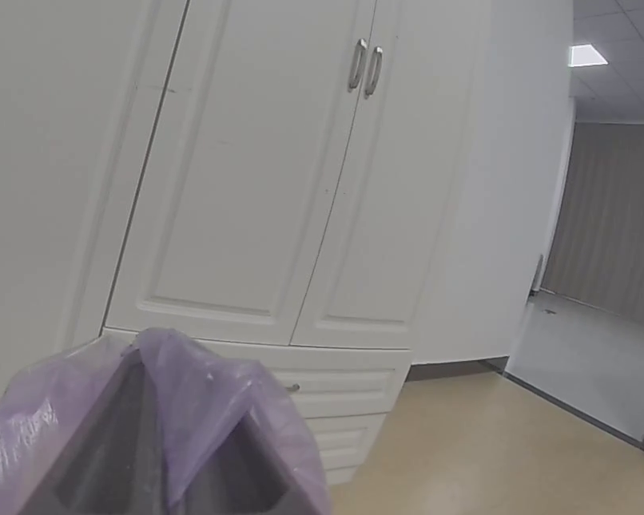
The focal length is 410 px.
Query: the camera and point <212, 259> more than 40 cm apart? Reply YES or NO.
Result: YES.
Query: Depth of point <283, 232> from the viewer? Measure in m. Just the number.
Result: 0.831
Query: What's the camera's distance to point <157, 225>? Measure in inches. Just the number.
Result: 26.8
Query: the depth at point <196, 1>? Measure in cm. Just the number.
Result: 59.5
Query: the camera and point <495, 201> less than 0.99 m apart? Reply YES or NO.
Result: NO.
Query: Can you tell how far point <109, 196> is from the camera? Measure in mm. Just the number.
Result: 618
